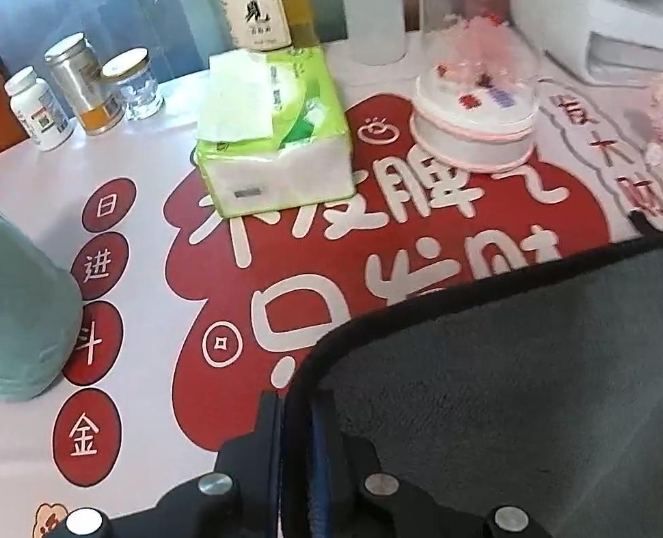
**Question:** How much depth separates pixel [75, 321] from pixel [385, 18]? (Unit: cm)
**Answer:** 12.4 cm.

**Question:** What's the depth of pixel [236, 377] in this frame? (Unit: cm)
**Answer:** 22.8 cm.

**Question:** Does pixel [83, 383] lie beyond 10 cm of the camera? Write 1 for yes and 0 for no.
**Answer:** 1

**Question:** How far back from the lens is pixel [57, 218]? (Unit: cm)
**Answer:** 32.8 cm.

